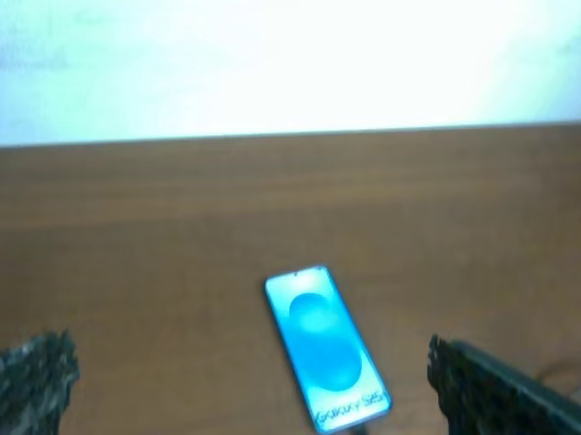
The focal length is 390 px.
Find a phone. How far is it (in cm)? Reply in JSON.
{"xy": [347, 398], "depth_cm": 35.4}
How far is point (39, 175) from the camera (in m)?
0.51
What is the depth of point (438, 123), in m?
0.64
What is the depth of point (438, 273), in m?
0.46
